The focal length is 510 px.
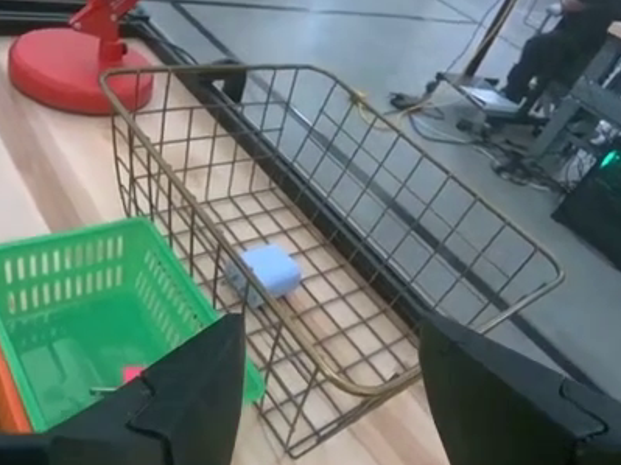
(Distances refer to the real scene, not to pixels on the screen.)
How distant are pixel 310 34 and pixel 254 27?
16.26 inches

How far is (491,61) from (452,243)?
2212 millimetres

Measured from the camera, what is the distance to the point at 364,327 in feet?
1.337

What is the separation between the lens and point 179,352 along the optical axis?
0.274 feet

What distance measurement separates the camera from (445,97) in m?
3.439

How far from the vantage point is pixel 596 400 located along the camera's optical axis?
0.226ft

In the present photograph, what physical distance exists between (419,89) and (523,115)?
0.691m

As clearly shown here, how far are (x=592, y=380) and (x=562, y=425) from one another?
2.132m

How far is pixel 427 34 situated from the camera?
433.8 cm

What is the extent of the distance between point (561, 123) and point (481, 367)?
325.7 centimetres

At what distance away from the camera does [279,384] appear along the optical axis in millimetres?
338

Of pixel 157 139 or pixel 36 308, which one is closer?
pixel 36 308

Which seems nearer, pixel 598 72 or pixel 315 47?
pixel 598 72

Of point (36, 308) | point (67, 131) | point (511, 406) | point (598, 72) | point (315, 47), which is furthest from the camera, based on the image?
point (315, 47)

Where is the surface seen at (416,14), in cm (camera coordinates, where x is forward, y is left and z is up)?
(440.1, -89.6, 185.4)

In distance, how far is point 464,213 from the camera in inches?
96.54

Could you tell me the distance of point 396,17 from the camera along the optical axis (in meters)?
4.389

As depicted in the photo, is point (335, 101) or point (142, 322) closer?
point (142, 322)

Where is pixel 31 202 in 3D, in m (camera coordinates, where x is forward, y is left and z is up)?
(0.391, 0.222, 0.023)

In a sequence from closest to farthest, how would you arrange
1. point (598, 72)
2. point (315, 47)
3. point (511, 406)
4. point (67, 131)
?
point (511, 406)
point (67, 131)
point (598, 72)
point (315, 47)

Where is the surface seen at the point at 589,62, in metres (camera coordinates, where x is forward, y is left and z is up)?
(2.910, -1.551, 0.945)

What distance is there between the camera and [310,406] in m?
0.338

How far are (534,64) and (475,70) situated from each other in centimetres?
39.2
